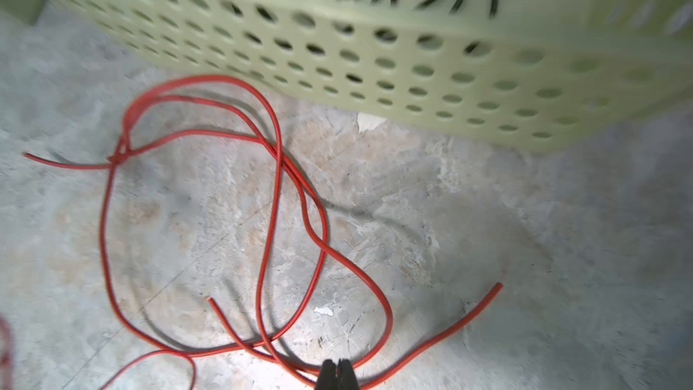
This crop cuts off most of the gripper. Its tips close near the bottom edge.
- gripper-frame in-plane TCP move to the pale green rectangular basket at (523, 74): right by 69 millimeters, up by 93 millimeters
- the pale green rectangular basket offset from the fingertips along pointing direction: 45 millimeters
